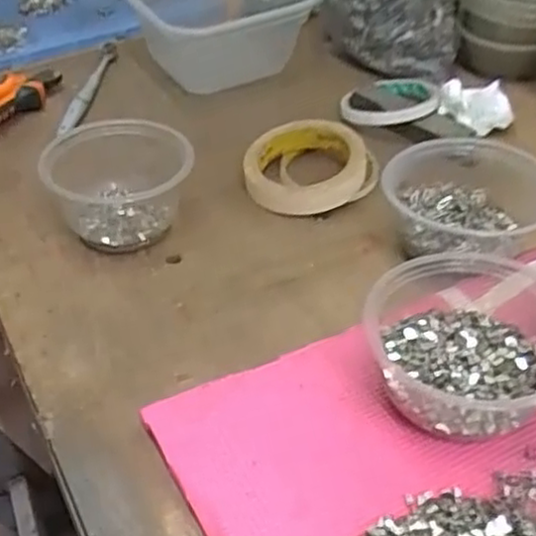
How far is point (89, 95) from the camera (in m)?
0.734
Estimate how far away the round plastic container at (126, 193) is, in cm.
58.1
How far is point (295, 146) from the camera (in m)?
0.592
